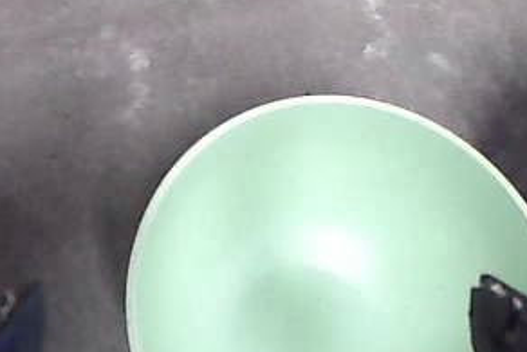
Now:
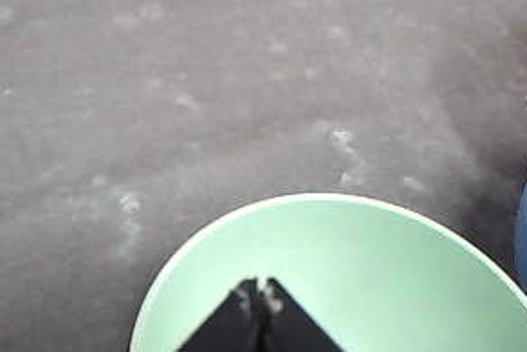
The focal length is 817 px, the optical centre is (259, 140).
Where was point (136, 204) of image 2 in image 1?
[145, 63]
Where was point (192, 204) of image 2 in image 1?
[204, 67]
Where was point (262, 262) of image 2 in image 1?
[273, 158]
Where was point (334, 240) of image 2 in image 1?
[351, 143]
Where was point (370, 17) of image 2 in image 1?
out of view
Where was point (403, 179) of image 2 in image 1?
[430, 56]
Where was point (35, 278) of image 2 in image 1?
[36, 137]
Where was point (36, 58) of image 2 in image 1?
out of view
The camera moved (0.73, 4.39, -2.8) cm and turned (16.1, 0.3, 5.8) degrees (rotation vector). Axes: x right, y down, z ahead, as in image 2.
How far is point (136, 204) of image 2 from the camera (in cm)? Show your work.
Match in image 1: (145, 63)
Lens distortion: small
Corrected for the turn = (145, 63) rotated by (-16.1, -0.3, -5.8) degrees = (143, 307)
Disparity in y = 307 - 204 = 103 px
Pixels from centre = 307 - 140 = 167 px
Depth = (focal length * move down - pixels from centre * move ahead) / disparity = (817 * 4.39 - 167 * (-2.8)) / 103 = (3586.63 - (-467.6)) / 103 = 4054.23 / 103 = 39.4 cm
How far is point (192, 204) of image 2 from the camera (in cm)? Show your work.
Match in image 1: (204, 67)
Lens distortion: small
Corrected for the turn = (204, 67) rotated by (-16.1, -0.3, -5.8) degrees = (203, 305)
Disparity in y = 305 - 204 = 101 px
Pixels from centre = 305 - 140 = 165 px
Depth = (focal length * move down - pixels from centre * move ahead) / disparity = (817 * 4.39 - 165 * (-2.8)) / 101 = (3586.63 - (-462)) / 101 = 4048.63 / 101 = 40.1 cm
